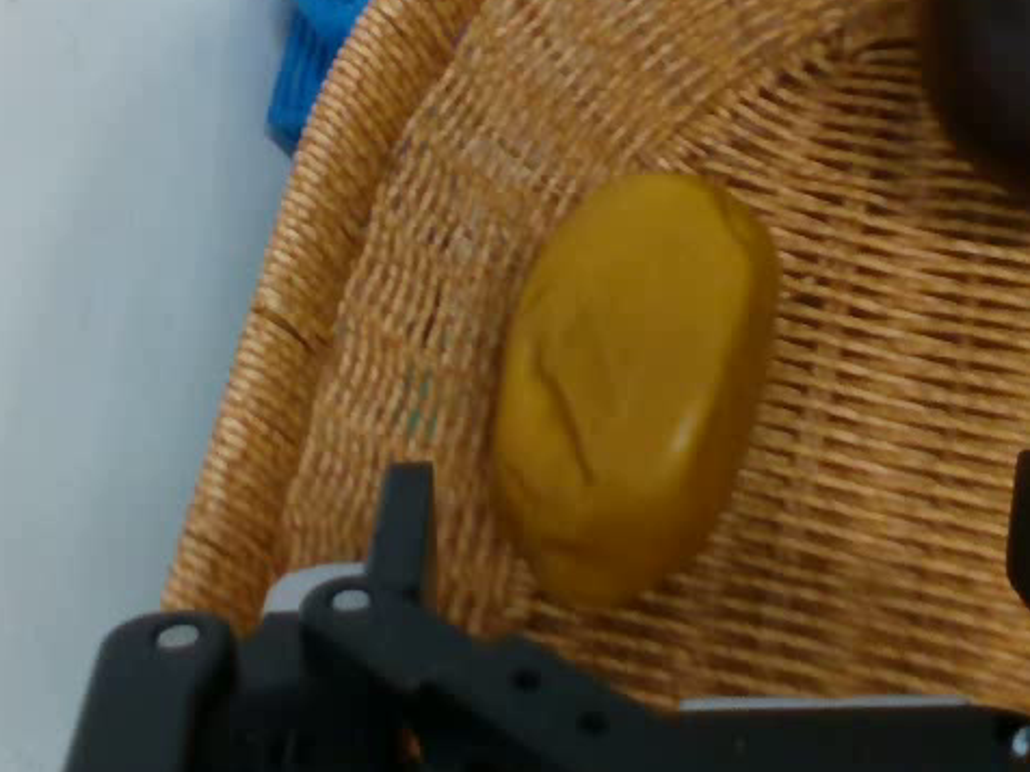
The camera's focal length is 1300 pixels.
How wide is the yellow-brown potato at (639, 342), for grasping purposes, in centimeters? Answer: 5.2 centimeters
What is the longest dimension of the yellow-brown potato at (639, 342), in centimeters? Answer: 9.0 centimeters
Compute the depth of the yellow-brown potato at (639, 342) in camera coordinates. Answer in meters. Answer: 0.256 meters
